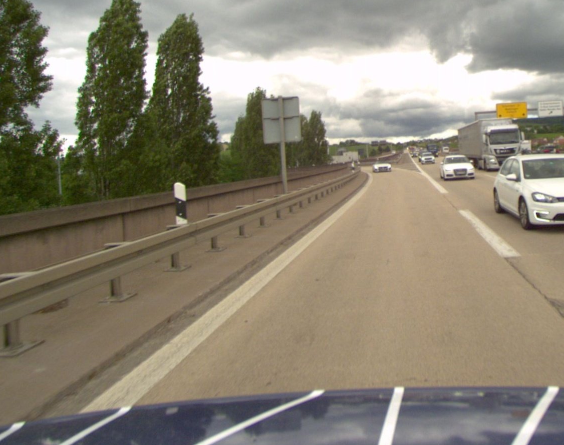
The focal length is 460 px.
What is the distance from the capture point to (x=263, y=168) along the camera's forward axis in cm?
7616

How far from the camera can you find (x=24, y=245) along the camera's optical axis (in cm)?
588

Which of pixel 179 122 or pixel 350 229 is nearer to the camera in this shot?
pixel 350 229

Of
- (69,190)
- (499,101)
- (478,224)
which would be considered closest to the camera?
(478,224)

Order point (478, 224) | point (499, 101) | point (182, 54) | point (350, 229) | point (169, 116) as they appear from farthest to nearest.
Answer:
point (499, 101) → point (169, 116) → point (182, 54) → point (350, 229) → point (478, 224)

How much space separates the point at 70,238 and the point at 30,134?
51.8 ft

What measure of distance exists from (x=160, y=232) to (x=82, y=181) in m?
21.1

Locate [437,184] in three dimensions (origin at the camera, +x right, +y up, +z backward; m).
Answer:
(7.88, 1.78, -21.83)

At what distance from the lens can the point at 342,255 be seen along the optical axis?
8054mm

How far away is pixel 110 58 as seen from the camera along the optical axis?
26.9 m

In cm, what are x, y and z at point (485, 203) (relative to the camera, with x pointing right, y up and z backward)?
(581, 46, -1209)

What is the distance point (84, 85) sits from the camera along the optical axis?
29253mm

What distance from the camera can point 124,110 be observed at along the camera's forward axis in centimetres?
2911

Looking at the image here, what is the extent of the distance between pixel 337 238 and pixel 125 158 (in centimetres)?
2135

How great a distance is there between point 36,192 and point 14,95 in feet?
12.0

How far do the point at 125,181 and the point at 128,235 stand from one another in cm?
2100

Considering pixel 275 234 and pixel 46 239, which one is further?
pixel 275 234

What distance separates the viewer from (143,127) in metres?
28.2

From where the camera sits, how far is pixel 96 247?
7.16m

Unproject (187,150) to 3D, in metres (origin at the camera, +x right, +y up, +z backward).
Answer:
(-6.59, 5.54, -37.09)

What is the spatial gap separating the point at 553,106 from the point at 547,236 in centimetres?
6398

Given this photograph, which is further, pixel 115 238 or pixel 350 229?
pixel 350 229

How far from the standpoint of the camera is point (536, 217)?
28.3 feet
